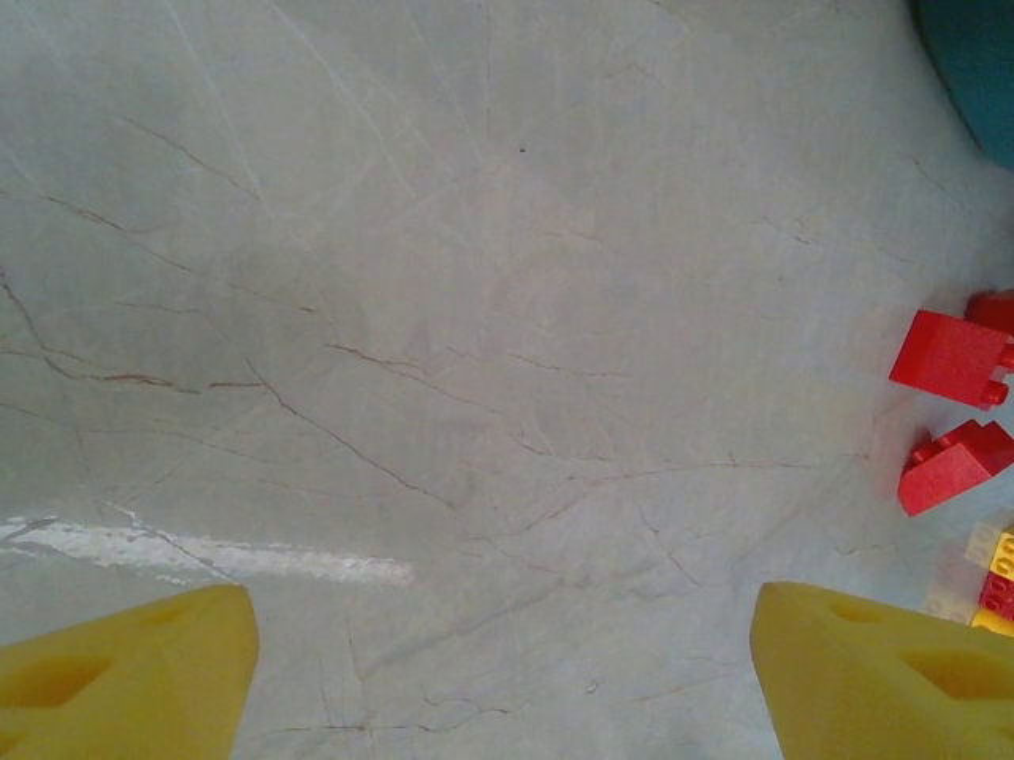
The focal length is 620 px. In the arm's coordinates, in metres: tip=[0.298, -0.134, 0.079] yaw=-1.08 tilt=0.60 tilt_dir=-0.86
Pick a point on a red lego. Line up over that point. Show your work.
Red lego: pixel (953, 357)
Going straight down, the gripper lands at: (350, 464)
Gap right in the picture ≈ 0.236 m
Gap up in the picture ≈ -0.007 m, ignoring height (the point only appears above the landing spot because of the viewpoint)
Picture right, in the arm's axes = (cos(yaw), sin(yaw)) = (cos(-1.08), sin(-1.08)) = (0.471, -0.882)
Picture up, in the arm's axes = (-sin(yaw), cos(yaw)) = (0.882, 0.471)
Move = gap right · picture right + gap up · picture up = 0.236 · (0.471, -0.882) + (-0.007) · (0.882, 0.471) = (0.105, -0.211) m
New position = tip + move = (0.298, -0.134) + (0.105, -0.211) = (0.403, -0.345) m
Distance to move = √(0.105² + (-0.211)²) = 0.236 m
Lined up to begin with (within 0.02 m)? 0.236 ≥ 0.02, so no
